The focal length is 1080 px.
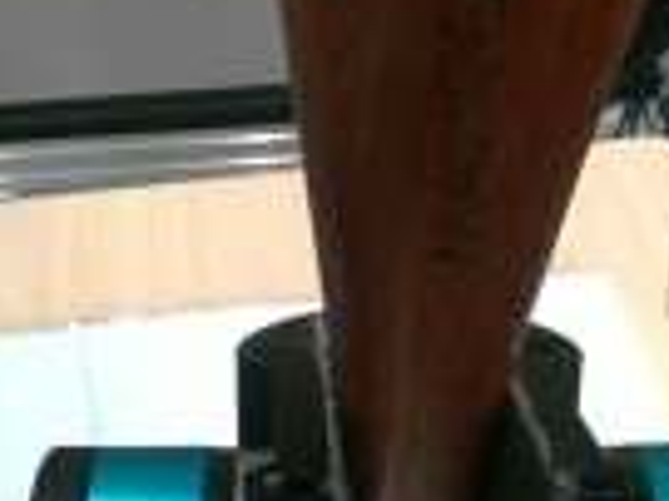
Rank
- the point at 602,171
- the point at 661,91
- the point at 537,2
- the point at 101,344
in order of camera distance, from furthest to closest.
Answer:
the point at 661,91, the point at 602,171, the point at 101,344, the point at 537,2

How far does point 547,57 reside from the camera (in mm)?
65

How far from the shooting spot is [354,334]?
0.272 ft

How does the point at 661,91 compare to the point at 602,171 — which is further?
the point at 661,91

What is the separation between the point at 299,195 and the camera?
1.931 ft

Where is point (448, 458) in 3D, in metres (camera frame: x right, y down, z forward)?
(0.010, 0.018, 0.090)

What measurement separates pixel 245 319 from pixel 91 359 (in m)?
0.07

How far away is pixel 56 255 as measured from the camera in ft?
1.82

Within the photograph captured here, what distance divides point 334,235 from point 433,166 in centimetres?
1.0

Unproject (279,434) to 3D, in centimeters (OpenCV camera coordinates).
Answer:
(-0.4, 1.5, 8.6)

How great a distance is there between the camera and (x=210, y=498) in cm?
8.4

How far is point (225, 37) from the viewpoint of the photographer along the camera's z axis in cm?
161.8

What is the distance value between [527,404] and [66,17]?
1624 millimetres

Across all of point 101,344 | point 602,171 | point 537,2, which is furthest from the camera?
point 602,171

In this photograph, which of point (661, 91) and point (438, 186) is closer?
point (438, 186)

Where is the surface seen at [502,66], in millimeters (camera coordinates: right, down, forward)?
(10, -11, 65)

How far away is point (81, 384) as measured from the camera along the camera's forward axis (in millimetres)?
486

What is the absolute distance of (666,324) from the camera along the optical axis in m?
0.56

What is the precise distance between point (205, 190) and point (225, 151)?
881mm

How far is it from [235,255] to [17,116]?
973 mm

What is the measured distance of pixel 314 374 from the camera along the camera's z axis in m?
0.10

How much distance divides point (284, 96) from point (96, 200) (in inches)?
37.40

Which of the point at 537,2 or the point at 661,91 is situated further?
the point at 661,91
